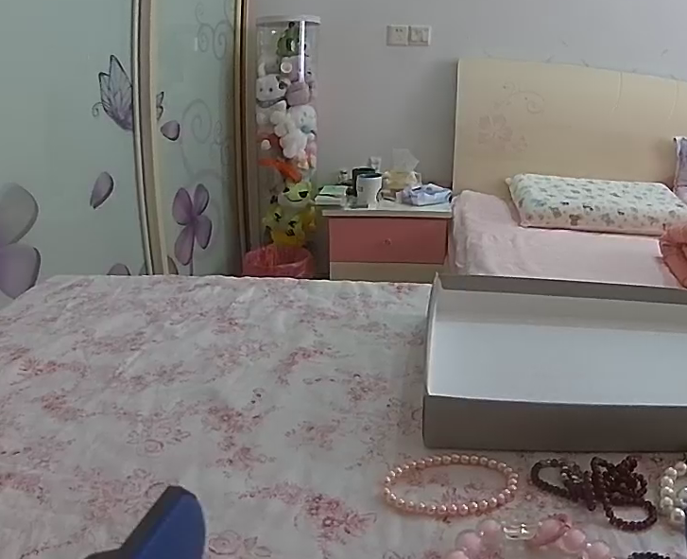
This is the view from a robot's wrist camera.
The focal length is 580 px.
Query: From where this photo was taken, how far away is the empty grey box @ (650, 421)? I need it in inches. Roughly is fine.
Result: It's about 11 in away.
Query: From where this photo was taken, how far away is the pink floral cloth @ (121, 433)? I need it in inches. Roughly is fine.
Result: It's about 13 in away.
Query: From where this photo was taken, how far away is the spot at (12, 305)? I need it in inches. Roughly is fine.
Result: It's about 22 in away.
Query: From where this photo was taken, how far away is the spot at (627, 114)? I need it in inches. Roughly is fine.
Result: It's about 82 in away.
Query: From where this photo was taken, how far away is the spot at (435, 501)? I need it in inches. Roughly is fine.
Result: It's about 11 in away.
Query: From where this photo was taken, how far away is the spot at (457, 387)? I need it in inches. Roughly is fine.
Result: It's about 15 in away.
